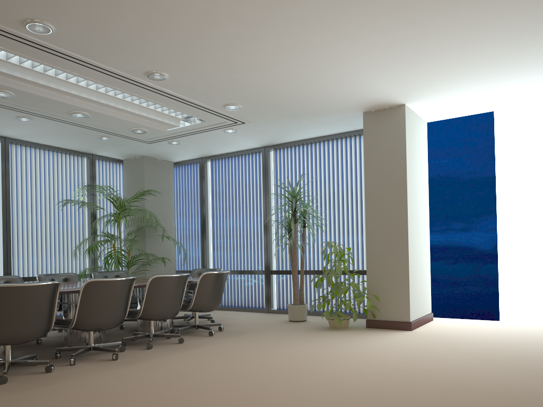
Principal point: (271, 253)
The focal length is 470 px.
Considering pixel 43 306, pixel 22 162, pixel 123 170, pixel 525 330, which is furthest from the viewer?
pixel 123 170

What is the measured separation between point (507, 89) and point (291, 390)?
4.70 m

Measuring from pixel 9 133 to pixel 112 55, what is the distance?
371cm

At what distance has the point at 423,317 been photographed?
672 cm

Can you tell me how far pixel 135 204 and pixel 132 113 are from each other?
331 cm

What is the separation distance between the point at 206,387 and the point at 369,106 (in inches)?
174

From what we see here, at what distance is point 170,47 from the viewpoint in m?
4.45

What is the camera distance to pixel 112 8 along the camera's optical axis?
3.72 meters

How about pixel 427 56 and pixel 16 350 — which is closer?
pixel 427 56

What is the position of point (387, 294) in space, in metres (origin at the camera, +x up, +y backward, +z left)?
(-0.57, -6.42, -1.60)

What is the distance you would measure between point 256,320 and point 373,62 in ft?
14.0

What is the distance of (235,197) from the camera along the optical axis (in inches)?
358

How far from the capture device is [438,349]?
16.4 ft

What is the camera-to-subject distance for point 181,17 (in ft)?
12.8

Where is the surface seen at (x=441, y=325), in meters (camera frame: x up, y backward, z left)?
(-1.03, -6.69, -2.43)

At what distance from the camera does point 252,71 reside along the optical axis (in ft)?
16.6

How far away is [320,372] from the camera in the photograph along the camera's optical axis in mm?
4130

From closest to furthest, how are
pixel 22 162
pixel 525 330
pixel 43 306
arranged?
pixel 43 306 < pixel 525 330 < pixel 22 162

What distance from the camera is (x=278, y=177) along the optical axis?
8.53m

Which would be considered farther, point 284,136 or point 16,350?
point 284,136

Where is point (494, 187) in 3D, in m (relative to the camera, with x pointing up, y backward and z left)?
(4.27, -30.30, -14.45)

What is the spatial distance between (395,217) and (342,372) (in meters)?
2.92
